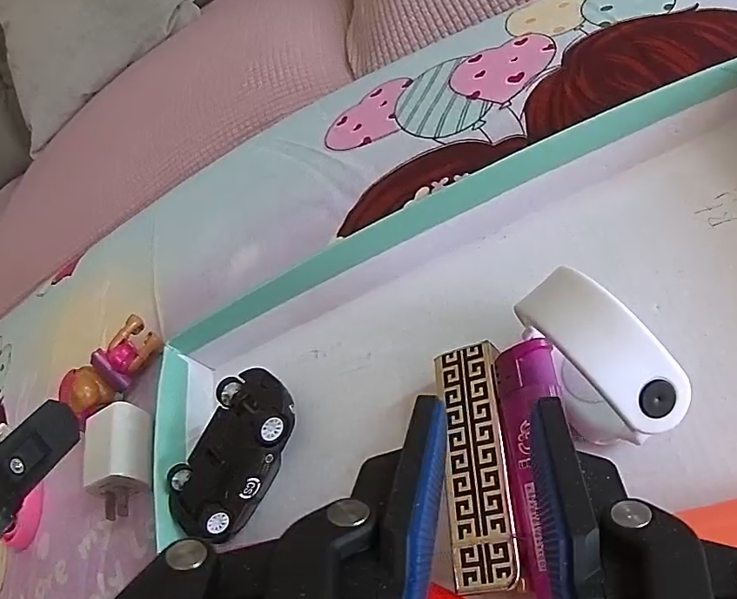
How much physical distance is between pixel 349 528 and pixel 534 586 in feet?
0.27

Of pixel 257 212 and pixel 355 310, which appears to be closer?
pixel 355 310

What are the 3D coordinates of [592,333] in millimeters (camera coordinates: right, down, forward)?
(53, 9, 120)

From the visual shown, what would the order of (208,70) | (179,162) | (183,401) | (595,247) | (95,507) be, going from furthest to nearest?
(208,70) > (179,162) > (95,507) > (183,401) > (595,247)

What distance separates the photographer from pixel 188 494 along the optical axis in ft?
0.64

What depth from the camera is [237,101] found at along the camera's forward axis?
0.46 metres

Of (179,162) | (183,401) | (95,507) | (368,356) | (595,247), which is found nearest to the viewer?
(595,247)

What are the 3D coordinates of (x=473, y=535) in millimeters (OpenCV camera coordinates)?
(28, 68, 142)

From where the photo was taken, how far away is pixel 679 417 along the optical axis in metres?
0.11

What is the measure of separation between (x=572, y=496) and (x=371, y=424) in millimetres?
124

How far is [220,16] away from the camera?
0.67m

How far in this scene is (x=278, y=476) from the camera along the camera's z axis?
0.21 metres

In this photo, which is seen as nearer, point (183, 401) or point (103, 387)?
point (183, 401)

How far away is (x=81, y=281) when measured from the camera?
408 mm

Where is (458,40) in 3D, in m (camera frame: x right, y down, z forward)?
(0.053, -0.168, 0.315)

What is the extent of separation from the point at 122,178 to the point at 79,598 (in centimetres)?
39.5

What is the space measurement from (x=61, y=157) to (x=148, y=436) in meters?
0.60

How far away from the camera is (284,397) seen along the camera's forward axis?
19.7cm

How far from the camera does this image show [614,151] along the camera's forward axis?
18.2cm

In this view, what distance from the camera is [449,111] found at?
269 millimetres

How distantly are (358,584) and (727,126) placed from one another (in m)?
0.21

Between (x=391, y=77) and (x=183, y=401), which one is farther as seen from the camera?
(x=391, y=77)

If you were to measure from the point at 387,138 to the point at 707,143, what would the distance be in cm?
16.8
